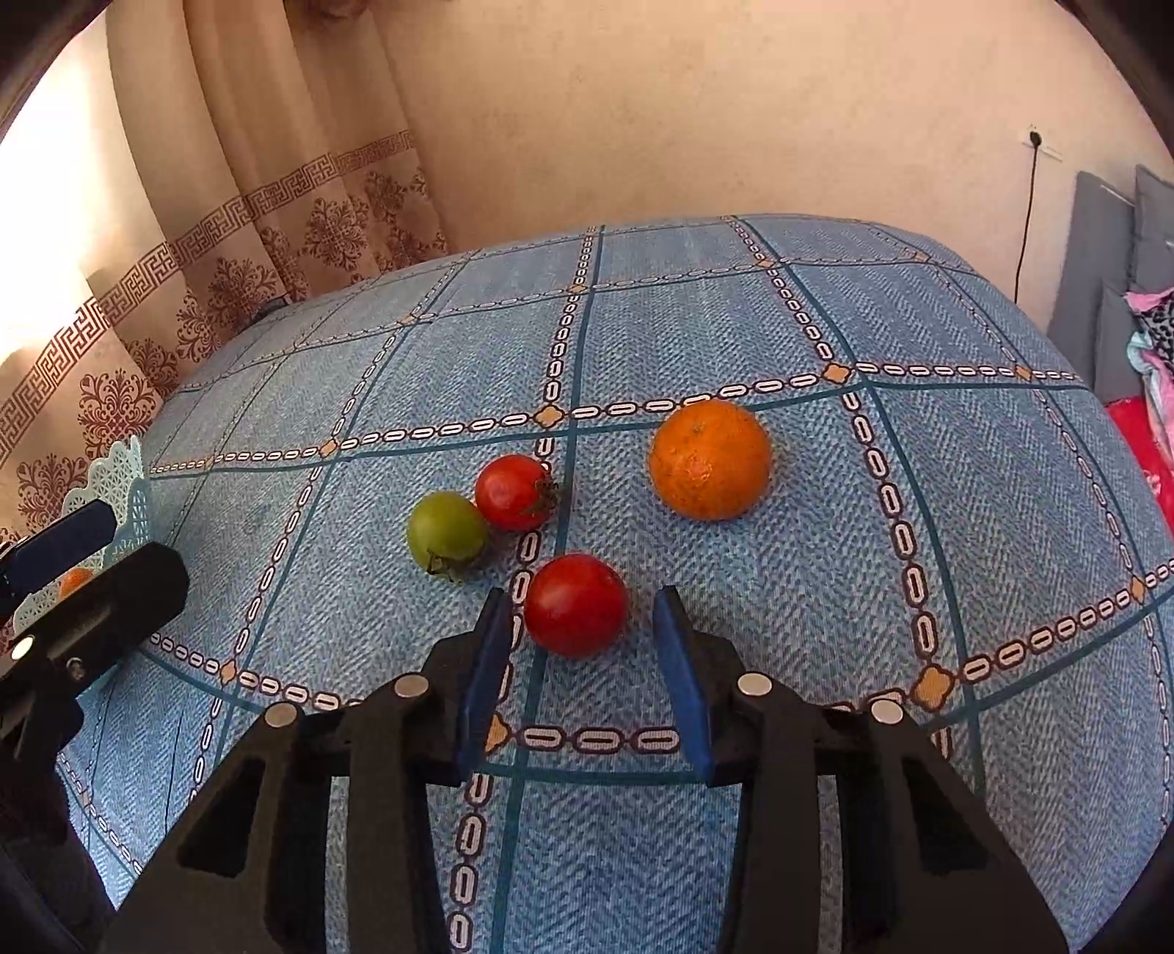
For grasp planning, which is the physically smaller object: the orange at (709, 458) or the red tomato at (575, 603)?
The red tomato
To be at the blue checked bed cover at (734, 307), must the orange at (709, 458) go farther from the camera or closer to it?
Farther
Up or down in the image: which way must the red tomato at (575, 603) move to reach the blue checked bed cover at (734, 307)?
Up
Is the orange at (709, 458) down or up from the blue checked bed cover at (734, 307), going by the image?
Down
